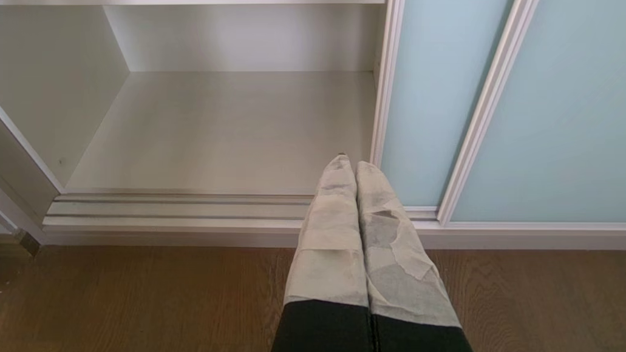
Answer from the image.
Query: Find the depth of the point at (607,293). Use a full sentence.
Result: The distance between the lens and the point at (607,293) is 89.6 centimeters.
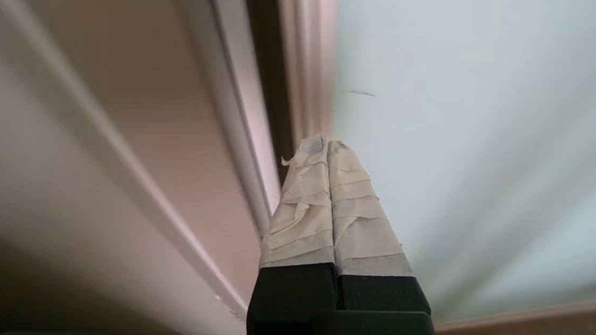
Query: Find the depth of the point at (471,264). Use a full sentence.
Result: The distance between the lens and the point at (471,264) is 54.5 centimeters.
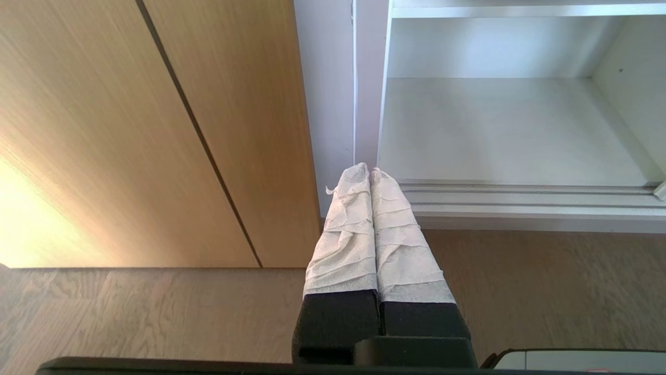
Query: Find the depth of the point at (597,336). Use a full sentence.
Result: The distance between the lens and the point at (597,336) is 77.6 centimeters.
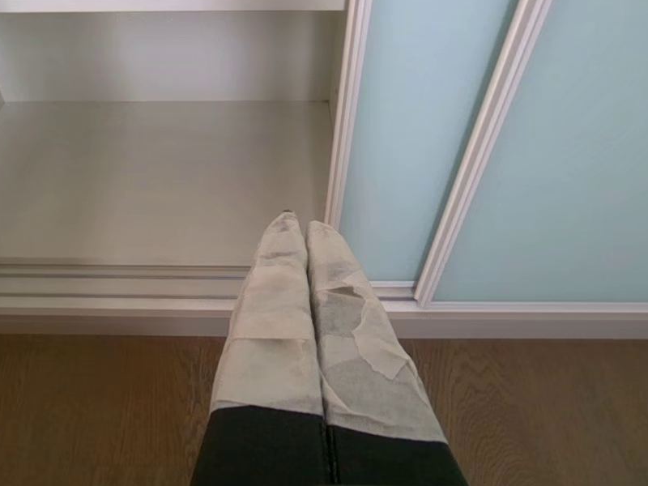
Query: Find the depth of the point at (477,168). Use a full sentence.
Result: The distance between the lens and the point at (477,168) is 71.3 centimeters.
